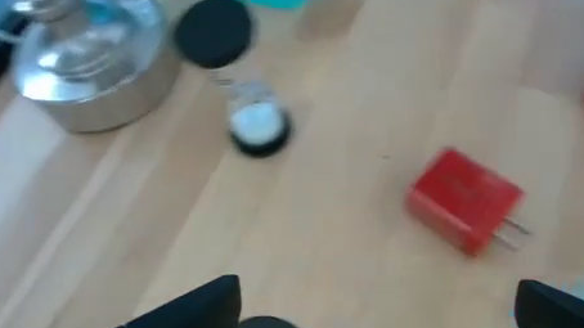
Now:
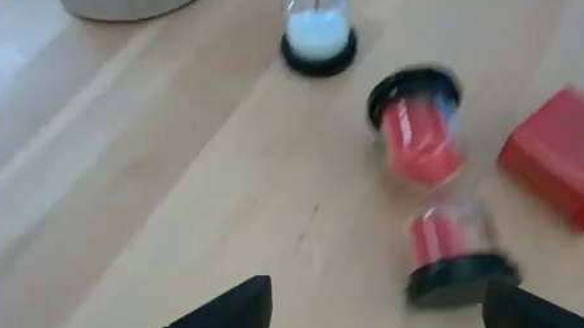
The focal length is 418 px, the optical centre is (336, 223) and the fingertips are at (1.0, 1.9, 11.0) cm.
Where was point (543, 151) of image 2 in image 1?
[431, 202]
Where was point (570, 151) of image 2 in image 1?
[450, 200]
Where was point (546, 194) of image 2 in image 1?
[441, 233]
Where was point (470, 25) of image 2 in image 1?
[381, 91]
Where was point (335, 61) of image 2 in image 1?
[275, 141]
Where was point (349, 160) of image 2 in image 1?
[297, 221]
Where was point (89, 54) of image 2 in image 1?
[84, 160]
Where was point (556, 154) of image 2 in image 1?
[440, 204]
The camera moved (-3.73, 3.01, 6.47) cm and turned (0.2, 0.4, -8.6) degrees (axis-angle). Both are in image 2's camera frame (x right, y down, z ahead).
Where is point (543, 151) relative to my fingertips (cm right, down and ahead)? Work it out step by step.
In image 1: (431, 202)
Lens distortion: small
Corrected for the turn = (431, 202) rotated by (-0.2, -0.4, 8.6) degrees = (430, 218)
Disparity in x = 430 − 543 = -113 px
Pixels from centre = 430 − 336 = 94 px
Depth = (focal length × move right − pixels from centre × move ahead) ÷ disparity = (418 × (-3.73) − 94 × 6.47) ÷ (-113) = (-1559.14 − 608.18) ÷ (-113) = -2167.32 ÷ (-113) = 19.2 cm
Right of the camera = (x − centre x) × depth ÷ focal length = (543 − 336) × 19.2 ÷ 418 = 9.5 cm
Down from the camera = (y − centre y) × depth ÷ focal length = (151 − 223) × 19.2 ÷ 418 = -3.3 cm
Offset = (right, down, depth) − fingertips = (9.5, -3.3, 19.2) − (1.0, 1.9, 11.0) = (8.5, -5.2, 8.2) cm
Between the fingers? no
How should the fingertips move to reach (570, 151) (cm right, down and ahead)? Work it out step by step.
In image 1: (450, 200)
Lens distortion: small
Corrected for the turn = (450, 200) rotated by (-0.2, -0.4, 8.6) degrees = (449, 219)
Disparity in x = 449 − 570 = -121 px
Pixels from centre = 449 − 336 = 113 px
Depth = (focal length × move right − pixels from centre × move ahead) ÷ disparity = (418 × (-3.73) − 113 × 6.47) ÷ (-121) = (-1559.14 − 731.11) ÷ (-121) = -2290.25 ÷ (-121) = 18.9 cm
Right of the camera = (x − centre x) × depth ÷ focal length = (570 − 336) × 18.9 ÷ 418 = 10.6 cm
Down from the camera = (y − centre y) × depth ÷ focal length = (151 − 223) × 18.9 ÷ 418 = -3.3 cm
Offset = (right, down, depth) − fingertips = (10.6, -3.3, 18.9) − (1.0, 1.9, 11.0) = (9.6, -5.2, 7.9) cm
Between the fingers? no
